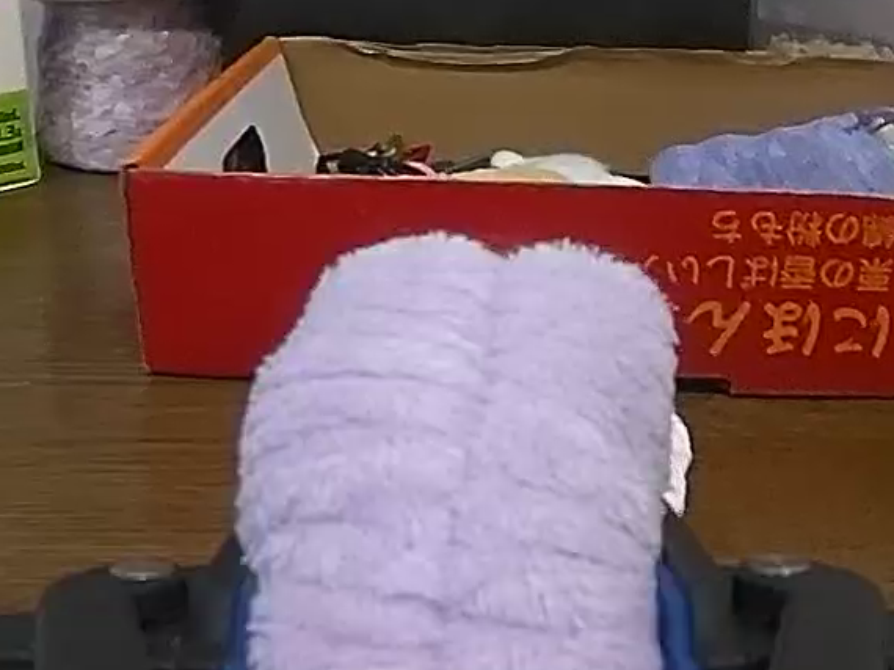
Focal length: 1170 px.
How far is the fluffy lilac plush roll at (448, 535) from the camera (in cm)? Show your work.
True size ≈ 4.3 cm
Edge pixels: (238, 532), (659, 540)
Apparent size = √((659 - 238)² + (540 - 532)²) = 421 px
Depth = focal length × true size / apparent size = 1170 × 4.3 / 421 = 12.0 cm
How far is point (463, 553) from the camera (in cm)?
10.9
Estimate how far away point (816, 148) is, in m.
0.432
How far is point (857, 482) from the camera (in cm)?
31.6
